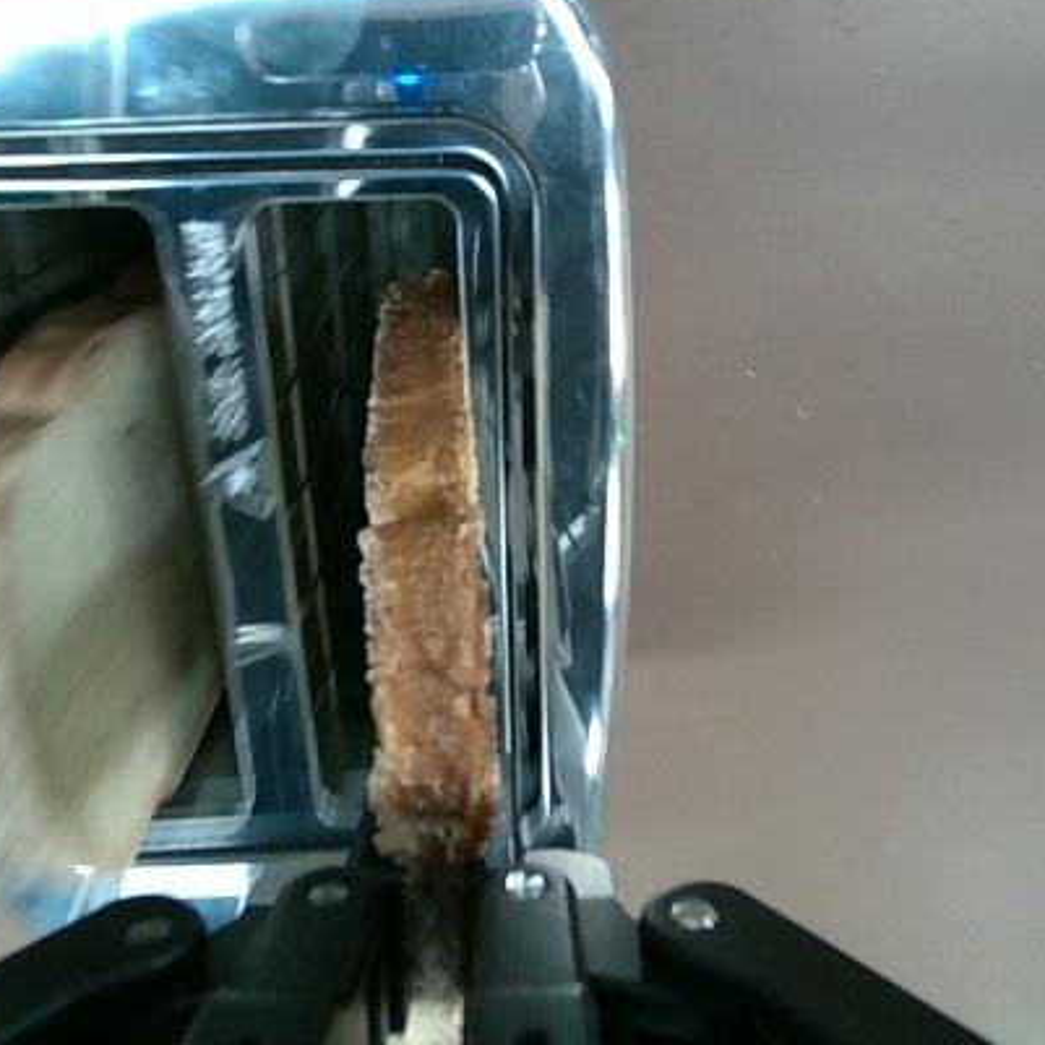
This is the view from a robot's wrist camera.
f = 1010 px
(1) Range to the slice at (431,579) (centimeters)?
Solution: 12.5
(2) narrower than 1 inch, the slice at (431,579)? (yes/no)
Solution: yes
